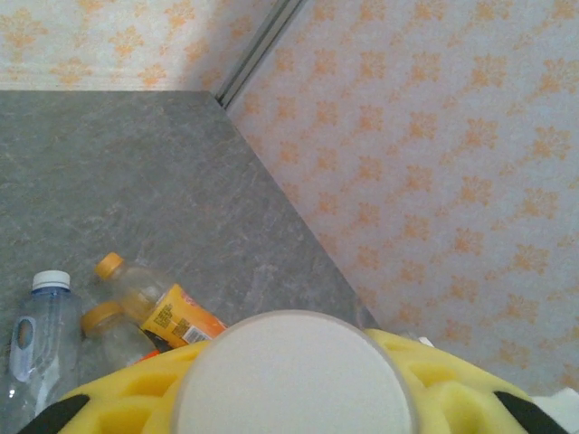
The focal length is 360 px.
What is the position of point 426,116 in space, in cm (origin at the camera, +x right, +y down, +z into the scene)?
(24.3, -17.4, 60.7)

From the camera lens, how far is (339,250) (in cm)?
77.9

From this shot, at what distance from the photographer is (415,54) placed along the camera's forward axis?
0.59 metres

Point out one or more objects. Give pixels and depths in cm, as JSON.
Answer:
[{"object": "round white bottle cap", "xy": [294, 375], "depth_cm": 5.8}]

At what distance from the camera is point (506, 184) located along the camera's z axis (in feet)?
1.87

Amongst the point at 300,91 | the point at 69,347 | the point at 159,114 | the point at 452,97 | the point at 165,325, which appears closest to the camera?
the point at 69,347

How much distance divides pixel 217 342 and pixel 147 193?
513 millimetres

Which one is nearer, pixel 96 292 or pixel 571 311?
pixel 96 292

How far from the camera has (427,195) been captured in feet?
2.12

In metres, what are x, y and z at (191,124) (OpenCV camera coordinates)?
(-0.180, -0.180, 0.683)

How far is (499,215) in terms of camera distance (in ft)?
1.93

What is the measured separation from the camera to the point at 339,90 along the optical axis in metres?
0.68

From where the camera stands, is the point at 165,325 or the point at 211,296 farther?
the point at 211,296

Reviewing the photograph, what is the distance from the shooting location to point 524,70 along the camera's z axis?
20.34 inches

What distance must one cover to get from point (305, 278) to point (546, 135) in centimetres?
44.1

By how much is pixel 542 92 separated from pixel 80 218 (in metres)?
0.66

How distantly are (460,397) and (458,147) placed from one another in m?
0.61

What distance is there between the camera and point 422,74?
1.942 feet
